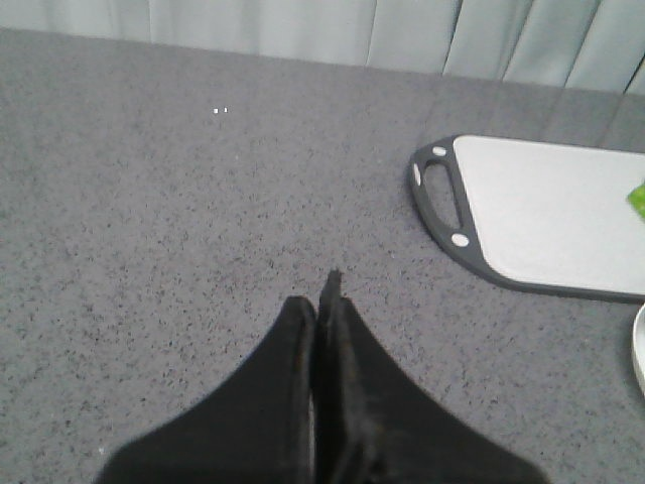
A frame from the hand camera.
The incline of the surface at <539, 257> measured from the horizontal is 0°.
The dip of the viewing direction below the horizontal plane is 43°.
